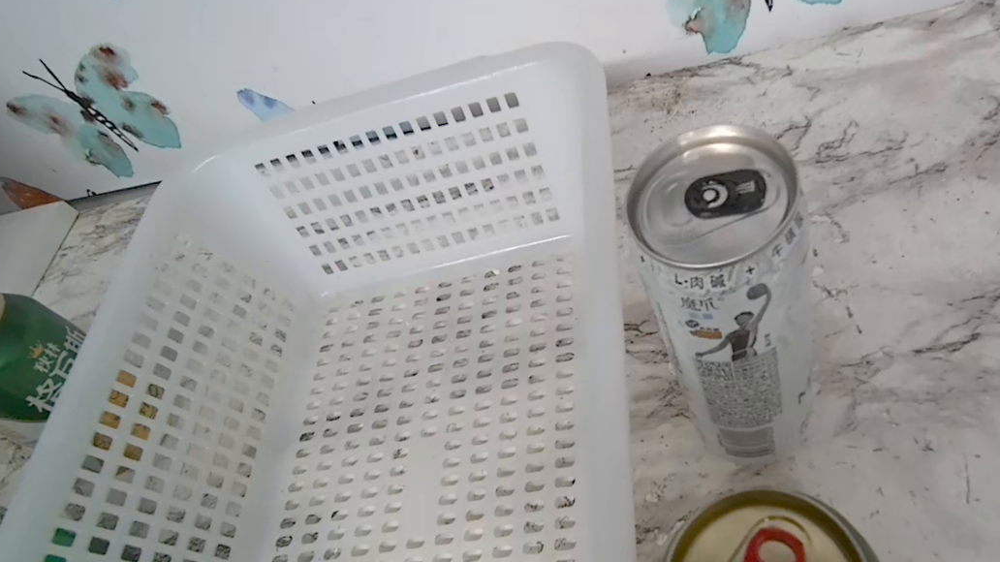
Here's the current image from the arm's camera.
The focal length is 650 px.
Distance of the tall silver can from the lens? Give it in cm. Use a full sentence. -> From the viewpoint of this photo, the tall silver can is 20.2 cm away.
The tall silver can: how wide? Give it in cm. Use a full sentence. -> Edge to edge, the tall silver can spans 4.9 cm.
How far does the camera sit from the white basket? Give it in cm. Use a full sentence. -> The white basket lies at roughly 36.2 cm from the camera.
